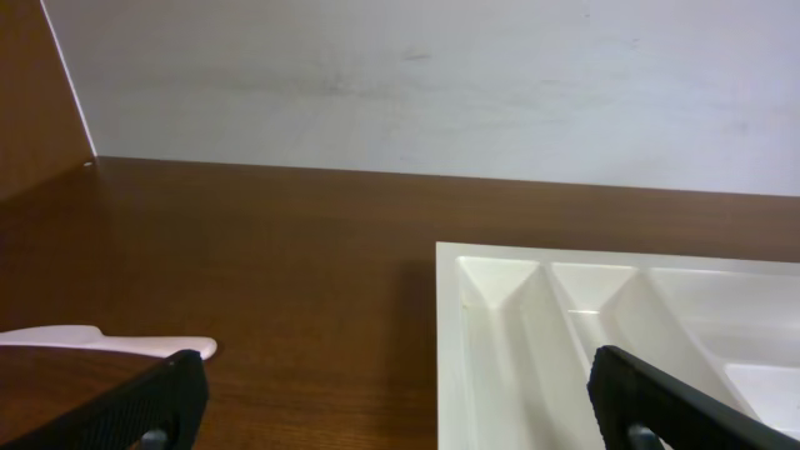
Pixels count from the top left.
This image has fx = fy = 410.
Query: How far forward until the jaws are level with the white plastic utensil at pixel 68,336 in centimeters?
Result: Around 17.7 cm to go.
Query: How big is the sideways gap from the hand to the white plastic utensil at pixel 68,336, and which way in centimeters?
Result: Maybe 26.6 cm to the left.
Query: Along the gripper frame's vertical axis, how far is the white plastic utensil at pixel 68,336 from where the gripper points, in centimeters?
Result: It's 14.8 cm down.
